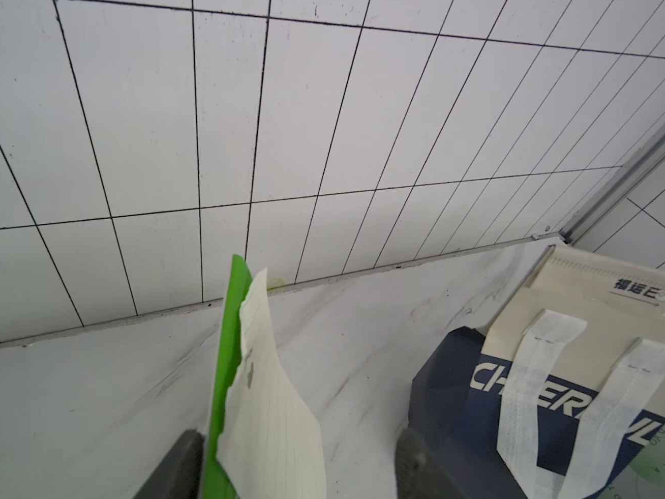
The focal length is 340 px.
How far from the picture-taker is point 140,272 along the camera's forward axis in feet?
1.101

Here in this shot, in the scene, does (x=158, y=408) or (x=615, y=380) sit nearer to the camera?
(x=615, y=380)

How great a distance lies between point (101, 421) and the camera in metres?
0.292

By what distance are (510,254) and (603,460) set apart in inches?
16.11

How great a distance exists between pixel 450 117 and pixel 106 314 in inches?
16.73

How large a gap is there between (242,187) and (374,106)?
0.143 m

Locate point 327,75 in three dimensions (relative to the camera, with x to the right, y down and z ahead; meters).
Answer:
(-0.005, -0.133, 0.282)

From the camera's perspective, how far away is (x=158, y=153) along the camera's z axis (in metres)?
0.260

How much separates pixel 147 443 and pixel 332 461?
0.579ft

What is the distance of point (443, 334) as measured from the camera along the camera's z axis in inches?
18.74

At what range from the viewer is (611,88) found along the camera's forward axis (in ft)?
1.553

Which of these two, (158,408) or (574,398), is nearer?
(574,398)

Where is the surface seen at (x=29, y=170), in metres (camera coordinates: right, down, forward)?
(-0.218, -0.054, 0.222)

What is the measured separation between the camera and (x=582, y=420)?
0.263m

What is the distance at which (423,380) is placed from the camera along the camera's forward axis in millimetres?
369

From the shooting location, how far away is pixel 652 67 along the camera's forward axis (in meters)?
0.476

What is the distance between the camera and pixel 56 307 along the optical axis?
0.316m

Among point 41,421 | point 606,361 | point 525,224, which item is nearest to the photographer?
point 606,361

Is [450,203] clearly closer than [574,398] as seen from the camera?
No

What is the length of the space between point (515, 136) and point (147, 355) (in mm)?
496

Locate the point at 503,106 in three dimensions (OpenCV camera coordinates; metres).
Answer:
(0.186, -0.149, 0.409)

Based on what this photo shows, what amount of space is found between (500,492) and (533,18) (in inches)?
15.26

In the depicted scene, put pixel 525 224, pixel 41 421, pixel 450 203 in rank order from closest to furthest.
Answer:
pixel 41 421 → pixel 450 203 → pixel 525 224
